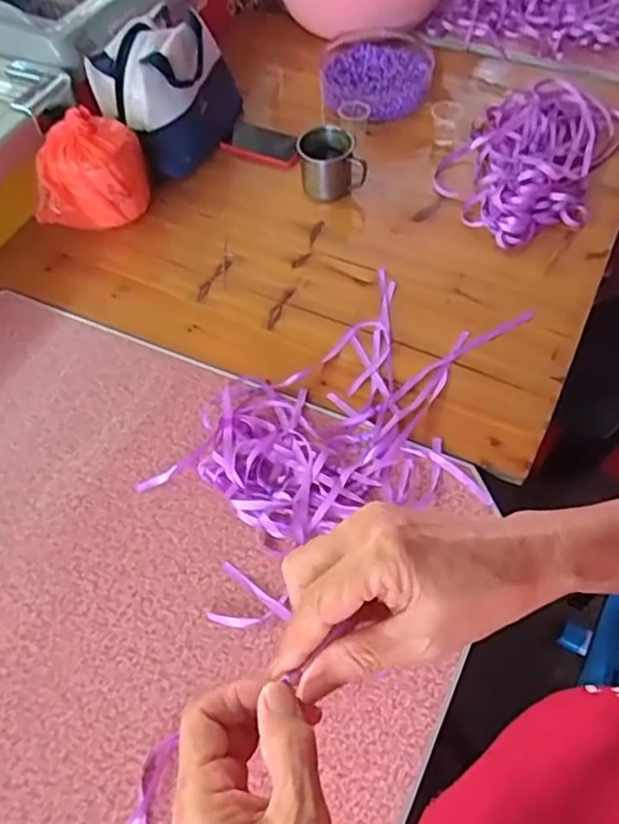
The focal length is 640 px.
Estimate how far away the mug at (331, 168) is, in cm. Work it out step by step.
Edge pixels: (327, 123), (327, 203)
True size ≈ 12.5 cm
Apparent size = 203 - 123 = 80 px
Depth = focal length · true size / apparent size = 640 · 12.5 / 80 = 100.0 cm
